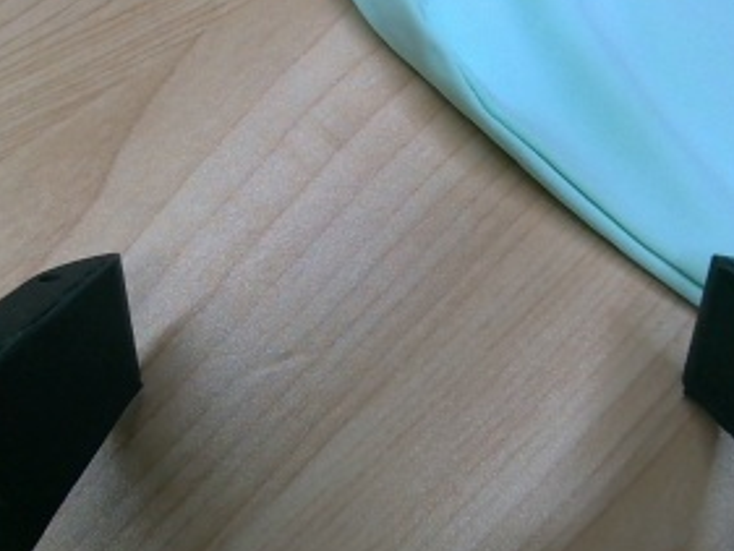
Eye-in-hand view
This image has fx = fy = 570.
Tell me the distance between the camera and pixel [152, 157]. Round it.
4 in

Would pixel [450, 314] be farther from the viewpoint than pixel [542, 63]?
no

Can you tell how far pixel [510, 116] is from the camera? Round it.
5 in

